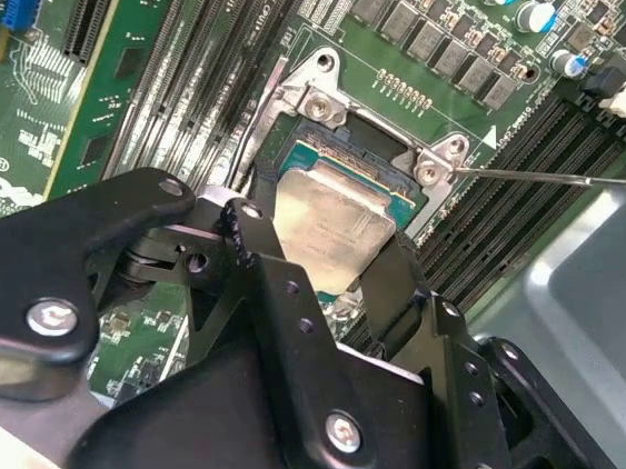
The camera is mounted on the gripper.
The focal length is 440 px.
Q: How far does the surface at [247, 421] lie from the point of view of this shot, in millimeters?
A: 63 mm
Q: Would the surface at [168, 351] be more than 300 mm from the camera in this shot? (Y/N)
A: N
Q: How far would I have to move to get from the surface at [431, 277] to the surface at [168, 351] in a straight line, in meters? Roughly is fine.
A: 0.12 m
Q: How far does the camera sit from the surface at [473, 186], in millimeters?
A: 170 mm
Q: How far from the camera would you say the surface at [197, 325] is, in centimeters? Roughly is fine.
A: 10 cm
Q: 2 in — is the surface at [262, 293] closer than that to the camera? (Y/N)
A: N
